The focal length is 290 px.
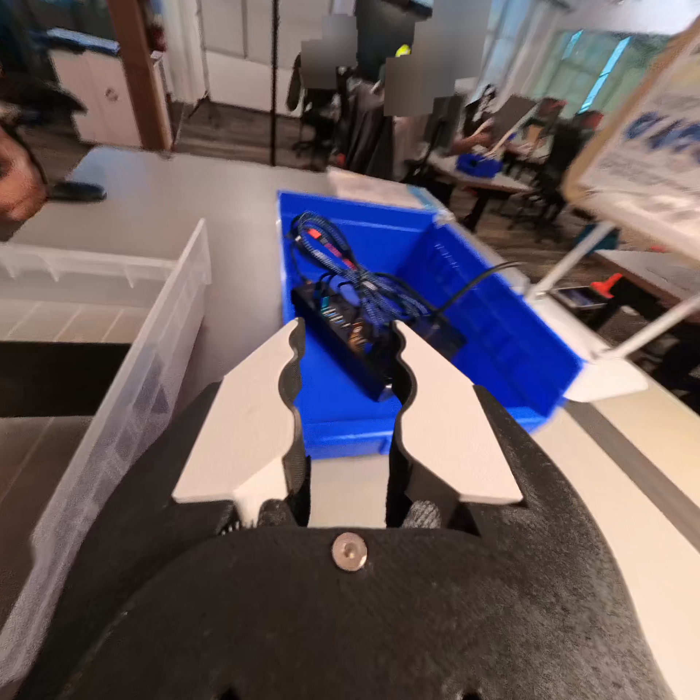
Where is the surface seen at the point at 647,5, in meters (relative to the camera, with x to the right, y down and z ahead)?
(4.469, -5.181, 4.414)

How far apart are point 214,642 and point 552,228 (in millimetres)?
5076

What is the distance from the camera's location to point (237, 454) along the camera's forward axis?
0.07 metres

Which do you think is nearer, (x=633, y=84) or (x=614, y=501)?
(x=614, y=501)

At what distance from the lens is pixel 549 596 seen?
4.6 centimetres

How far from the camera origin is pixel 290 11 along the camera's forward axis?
4953mm

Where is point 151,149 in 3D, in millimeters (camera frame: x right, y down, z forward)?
(-1626, -1647, 2410)

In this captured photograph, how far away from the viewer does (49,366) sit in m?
0.17

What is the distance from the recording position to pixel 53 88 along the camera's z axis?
0.49 meters

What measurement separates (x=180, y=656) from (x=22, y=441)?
255 mm

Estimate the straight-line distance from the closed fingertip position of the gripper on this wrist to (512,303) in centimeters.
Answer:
19.2

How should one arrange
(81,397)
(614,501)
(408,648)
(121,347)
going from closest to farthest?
(408,648) → (121,347) → (81,397) → (614,501)

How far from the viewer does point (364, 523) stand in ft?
0.67

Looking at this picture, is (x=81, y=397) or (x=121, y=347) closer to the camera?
(x=121, y=347)

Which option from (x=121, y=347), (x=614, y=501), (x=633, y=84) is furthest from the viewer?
(x=633, y=84)

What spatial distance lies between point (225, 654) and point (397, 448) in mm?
48

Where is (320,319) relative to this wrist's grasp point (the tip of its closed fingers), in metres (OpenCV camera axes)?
(-0.029, -0.018, 0.150)

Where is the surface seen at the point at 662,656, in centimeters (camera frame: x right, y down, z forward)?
(19.5, 19.1, 18.3)

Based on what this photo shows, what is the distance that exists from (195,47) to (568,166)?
20.185ft

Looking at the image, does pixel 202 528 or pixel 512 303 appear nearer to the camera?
pixel 202 528

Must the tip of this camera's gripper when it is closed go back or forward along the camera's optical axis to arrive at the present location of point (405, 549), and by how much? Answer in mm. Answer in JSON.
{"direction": "back", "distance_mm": 102}

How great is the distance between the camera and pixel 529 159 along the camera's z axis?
3864 millimetres

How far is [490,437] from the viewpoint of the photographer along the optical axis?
7.8 cm

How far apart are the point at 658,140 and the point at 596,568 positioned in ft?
1.67

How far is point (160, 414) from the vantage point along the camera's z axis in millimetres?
204

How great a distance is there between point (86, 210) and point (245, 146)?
4.62 meters

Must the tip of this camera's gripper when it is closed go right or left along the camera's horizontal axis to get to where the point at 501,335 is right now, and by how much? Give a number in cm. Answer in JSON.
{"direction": "right", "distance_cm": 14.5}
